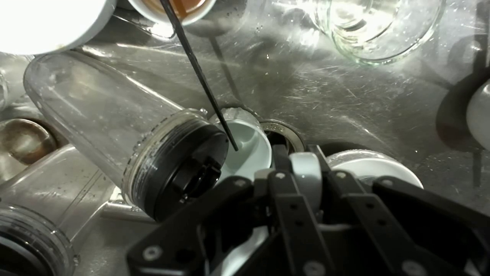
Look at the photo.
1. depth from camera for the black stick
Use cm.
24.5 cm.
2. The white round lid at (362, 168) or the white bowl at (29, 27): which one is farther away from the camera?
The white round lid.
